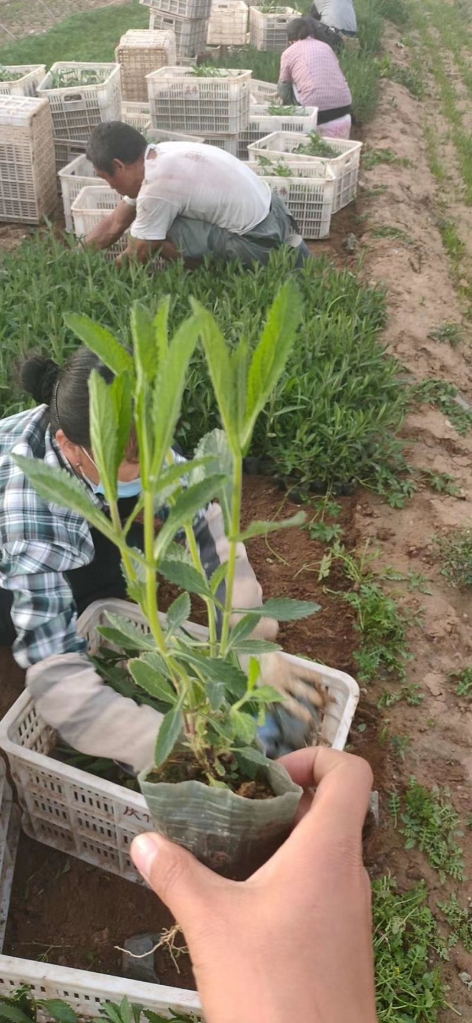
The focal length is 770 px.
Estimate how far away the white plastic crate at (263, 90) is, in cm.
726.2
